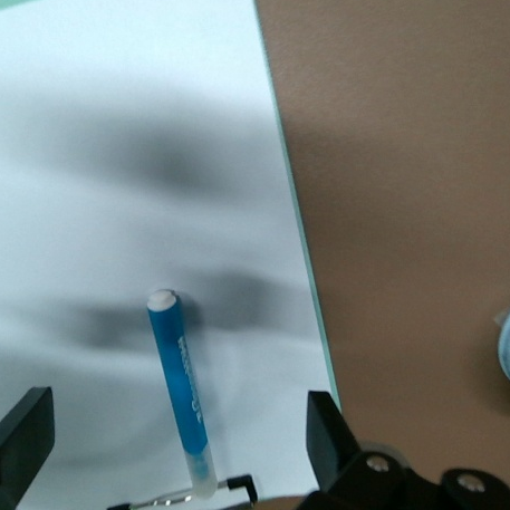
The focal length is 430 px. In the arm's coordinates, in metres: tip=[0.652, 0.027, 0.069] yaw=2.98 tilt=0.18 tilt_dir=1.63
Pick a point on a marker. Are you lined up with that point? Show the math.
Marker: at (179, 394)
Where the gripper would land: (185, 324)
Offset right in the image ≈ -0.005 m
Offset up in the image ≈ -0.040 m
Image right, in the arm's axes = (cos(yaw), sin(yaw)) = (cos(2.98), sin(2.98)) = (-0.987, 0.161)
Image up, in the arm's axes = (-sin(yaw), cos(yaw)) = (-0.161, -0.987)
Move = offset right × image right + offset up × image up = -0.005 × (-0.987, 0.161) + (-0.040) × (-0.161, -0.987) = (0.011, 0.039) m
Target = tip + move = (0.652, 0.027) + (0.011, 0.039) = (0.663, 0.066) m
Length of the move = √(0.011² + 0.039²) = 0.041 m
Lined up (within 0.02 m)? 0.041 ≥ 0.02, so no
